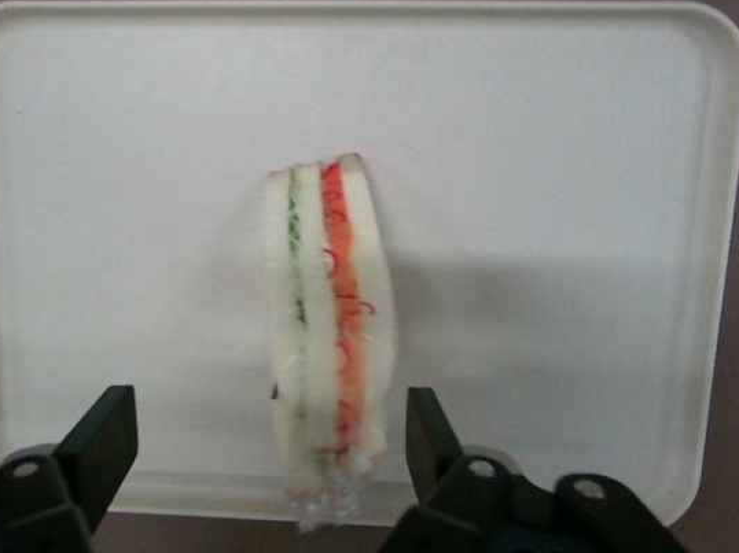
**Question:** which one closer to camera, the tray at (78, 169) or the sandwich at (330, 335)?
**Answer:** the sandwich

**Question:** What is the longest dimension of the sandwich at (330, 335)? No need to be exact.
**Answer:** approx. 18 cm

**Question:** how far is the tray at (78, 169) from the sandwich at (330, 335) in real life
No need to be exact.
**Answer:** approx. 16 cm

**Question:** To pick up the sandwich at (330, 335), how wide is it across? No need to be exact.
**Answer:** approx. 5 cm

